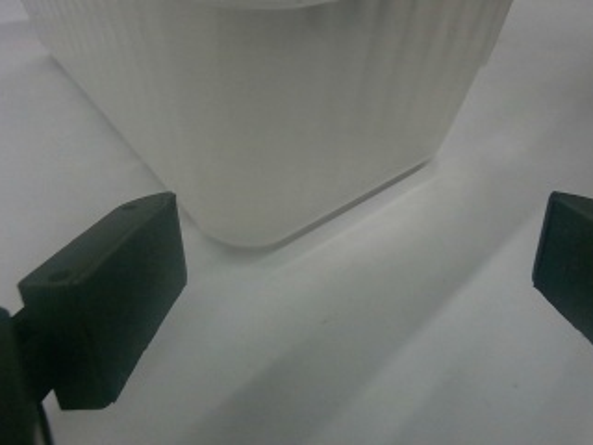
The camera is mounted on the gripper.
Which is closest to the camera between the surface at x=456, y=397 and the surface at x=47, y=178? The surface at x=456, y=397 is nearer the lens.
Find the real distance, not the image one, between the surface at x=343, y=19 and the surface at x=527, y=395. Around 12.5 centimeters, point to point.
How far is the surface at x=343, y=19 from me, looking through this camera? I'd estimate 9.9 centimeters.
Along the viewing direction, how far away is the surface at x=60, y=171? 18.7 centimeters, roughly.
What distance is there between the surface at x=456, y=397 and the surface at x=60, y=171? 18.5 centimeters or so.
Estimate how far from the lens the surface at x=325, y=75 is. Estimated at 10.9 centimeters.
distance camera the surface at x=527, y=395 I'd say 12.2 centimeters.
Depth to the surface at x=99, y=301, please. It's roughly 6.6 centimeters from the lens.
